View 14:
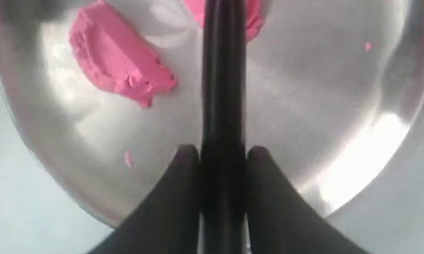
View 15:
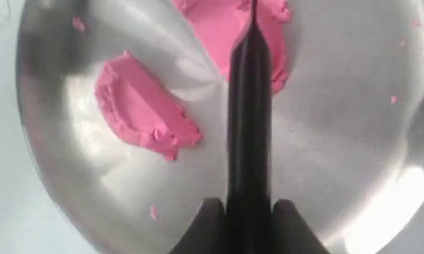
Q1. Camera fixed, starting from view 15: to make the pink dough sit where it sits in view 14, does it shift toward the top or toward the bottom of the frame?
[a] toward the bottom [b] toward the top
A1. [b] toward the top

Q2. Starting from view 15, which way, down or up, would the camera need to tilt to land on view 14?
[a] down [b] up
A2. [a] down

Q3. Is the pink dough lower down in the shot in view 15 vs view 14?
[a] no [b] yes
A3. [b] yes

